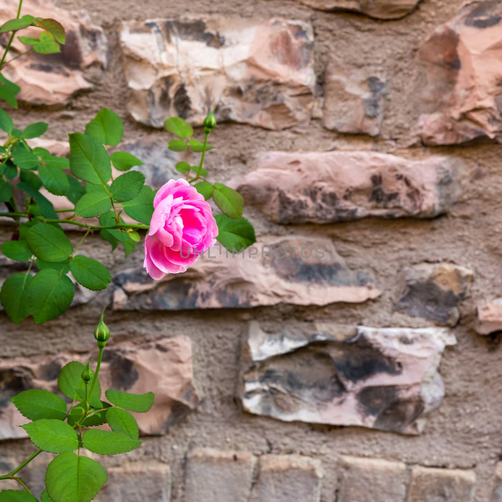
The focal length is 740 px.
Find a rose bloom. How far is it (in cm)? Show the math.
Location: (178, 229)
Edge pixels: (163, 276), (191, 186)
Size in pixels = √((191 - 163)² + (276 - 186)²) = 94 px
Real size ≈ 7.2 cm
Depth = focal length × real size / size in pixels = 740 × 7.2 / 94 = 56.7 cm
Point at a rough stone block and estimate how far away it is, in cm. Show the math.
Location: (350, 185)
Edge pixels: (231, 185), (460, 185)
Size in pixels = 460 - 231 = 229 px
Real size ≈ 24.8 cm
Depth = focal length × real size / size in pixels = 740 × 24.8 / 229 = 80.1 cm
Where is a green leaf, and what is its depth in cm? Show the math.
Location: (109, 442)
Edge pixels: (82, 440), (140, 444)
Size in pixels = √((140 - 82)² + (444 - 440)²) = 58 px
Real size ≈ 4.4 cm
Depth = focal length × real size / size in pixels = 740 × 4.4 / 58 = 56.1 cm
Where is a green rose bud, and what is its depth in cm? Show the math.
Location: (102, 332)
Edge pixels: (101, 346), (103, 309)
Size in pixels = √((103 - 101)² + (346 - 309)²) = 37 px
Real size ≈ 2.8 cm
Depth = focal length × real size / size in pixels = 740 × 2.8 / 37 = 56.0 cm
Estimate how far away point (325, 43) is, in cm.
80.3
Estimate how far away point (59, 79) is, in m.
0.780
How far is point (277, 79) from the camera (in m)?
0.789
